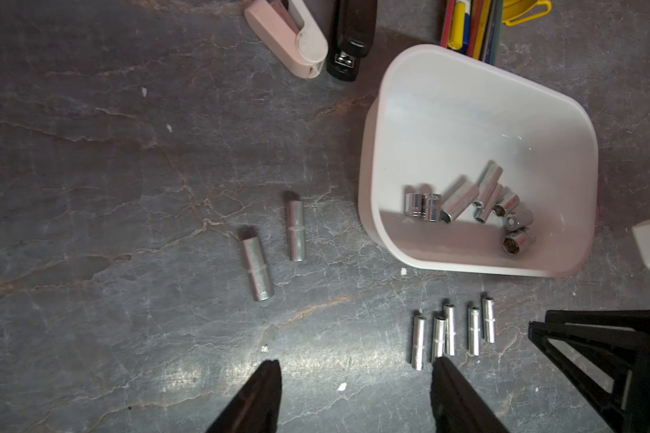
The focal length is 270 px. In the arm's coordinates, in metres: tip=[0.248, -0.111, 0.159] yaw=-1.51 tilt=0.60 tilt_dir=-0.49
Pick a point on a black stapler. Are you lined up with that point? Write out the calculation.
Black stapler: at (352, 28)
Where the gripper would land if lowered vertically: (297, 286)
Gap right in the picture ≈ 0.036 m
Gap up in the picture ≈ 0.197 m
Picture right, in the arm's axes = (cos(yaw), sin(yaw)) = (cos(-1.51), sin(-1.51)) = (0.061, -0.998)
Picture up, in the arm's axes = (-sin(yaw), cos(yaw)) = (0.998, 0.061)
Move = gap right × picture right + gap up × picture up = 0.036 × (0.061, -0.998) + 0.197 × (0.998, 0.061) = (0.199, -0.024) m
Target = tip + move = (0.248, -0.111) + (0.199, -0.024) = (0.447, -0.135) m
Length of the move = √(0.199² + (-0.024)²) = 0.200 m
Lined up (within 0.02 m)? 0.200 ≥ 0.02, so no
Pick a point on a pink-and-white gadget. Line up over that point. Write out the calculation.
Pink-and-white gadget: at (290, 37)
Where the gripper would land if lowered vertically: (297, 286)
Gap right in the picture ≈ -0.009 m
Gap up in the picture ≈ 0.193 m
Picture right, in the arm's axes = (cos(yaw), sin(yaw)) = (cos(-1.51), sin(-1.51)) = (0.061, -0.998)
Picture up, in the arm's axes = (-sin(yaw), cos(yaw)) = (0.998, 0.061)
Move = gap right × picture right + gap up × picture up = -0.009 × (0.061, -0.998) + 0.193 × (0.998, 0.061) = (0.192, 0.021) m
Target = tip + move = (0.248, -0.111) + (0.192, 0.021) = (0.440, -0.090) m
Length of the move = √(0.192² + 0.021²) = 0.193 m
Lined up before the move (within 0.02 m)? 0.193 ≥ 0.02, so no
